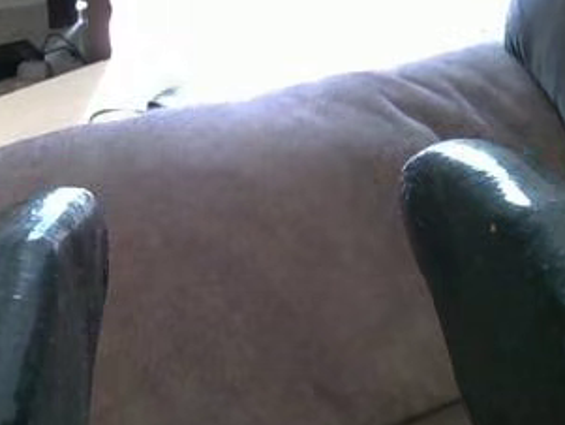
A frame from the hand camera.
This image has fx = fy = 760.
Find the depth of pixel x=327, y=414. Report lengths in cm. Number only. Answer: 46.0
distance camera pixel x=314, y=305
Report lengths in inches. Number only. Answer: 18.3
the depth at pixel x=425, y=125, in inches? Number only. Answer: 23.0
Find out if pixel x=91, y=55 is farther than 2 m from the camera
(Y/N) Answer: N
